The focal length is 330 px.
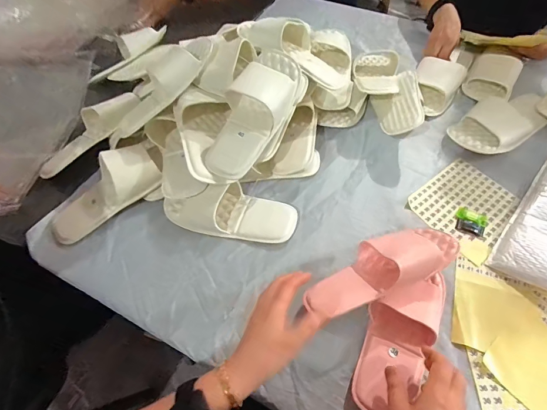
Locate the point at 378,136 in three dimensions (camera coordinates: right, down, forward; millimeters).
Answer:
(215, -140, 648)

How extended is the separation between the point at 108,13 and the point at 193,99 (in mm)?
801

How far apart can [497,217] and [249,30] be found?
0.563m

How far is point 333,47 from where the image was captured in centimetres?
70.1

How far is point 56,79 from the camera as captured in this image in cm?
80.6

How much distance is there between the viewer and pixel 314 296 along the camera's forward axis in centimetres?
44.8

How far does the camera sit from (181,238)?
567 mm

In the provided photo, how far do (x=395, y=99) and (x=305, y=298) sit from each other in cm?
43.2

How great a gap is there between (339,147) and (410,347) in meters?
0.385

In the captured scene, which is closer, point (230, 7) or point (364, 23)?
point (364, 23)

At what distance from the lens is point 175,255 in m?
0.557

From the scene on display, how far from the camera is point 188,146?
1.863 ft

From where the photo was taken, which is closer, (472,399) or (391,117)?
(472,399)

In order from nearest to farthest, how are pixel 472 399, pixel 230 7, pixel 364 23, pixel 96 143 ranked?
pixel 472 399, pixel 96 143, pixel 364 23, pixel 230 7

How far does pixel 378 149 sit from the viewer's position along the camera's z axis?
0.631 metres

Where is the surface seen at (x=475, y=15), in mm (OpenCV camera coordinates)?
(641, -600, 974)

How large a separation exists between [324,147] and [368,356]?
0.393 m

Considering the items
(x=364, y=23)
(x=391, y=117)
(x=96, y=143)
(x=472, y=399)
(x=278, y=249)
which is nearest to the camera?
(x=472, y=399)

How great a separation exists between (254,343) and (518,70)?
0.777 meters

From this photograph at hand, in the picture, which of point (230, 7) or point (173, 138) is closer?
point (173, 138)

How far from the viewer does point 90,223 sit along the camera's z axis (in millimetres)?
605

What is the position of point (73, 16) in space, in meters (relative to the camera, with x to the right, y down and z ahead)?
(-0.529, -0.505, 0.936)

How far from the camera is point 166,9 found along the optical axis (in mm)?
929
